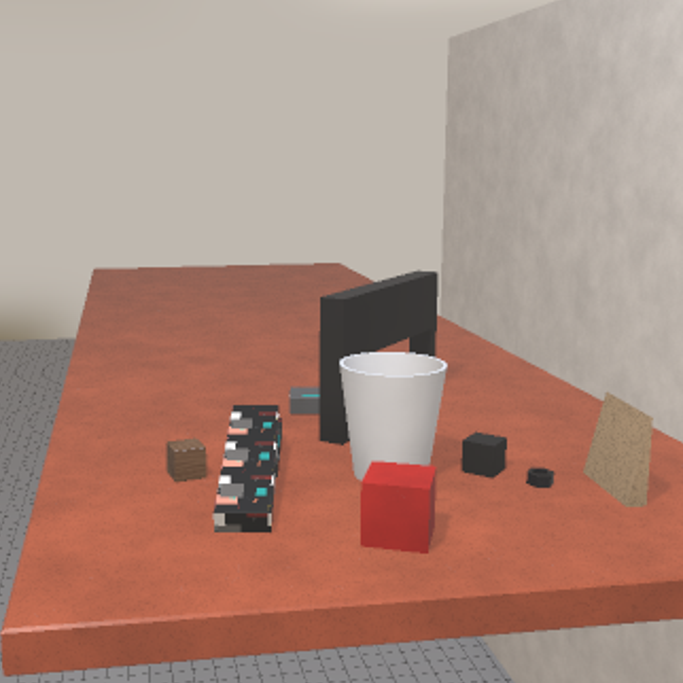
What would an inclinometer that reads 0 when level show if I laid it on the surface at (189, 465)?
90°
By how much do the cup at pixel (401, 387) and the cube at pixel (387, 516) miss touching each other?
6 cm
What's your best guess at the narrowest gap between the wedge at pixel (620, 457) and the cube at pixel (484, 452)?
6 cm
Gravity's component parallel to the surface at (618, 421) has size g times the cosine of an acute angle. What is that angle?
13°
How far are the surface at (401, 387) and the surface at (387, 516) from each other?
12 cm
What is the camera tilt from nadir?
78°
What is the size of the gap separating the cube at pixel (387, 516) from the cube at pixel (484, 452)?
12 cm
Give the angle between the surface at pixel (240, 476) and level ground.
11°
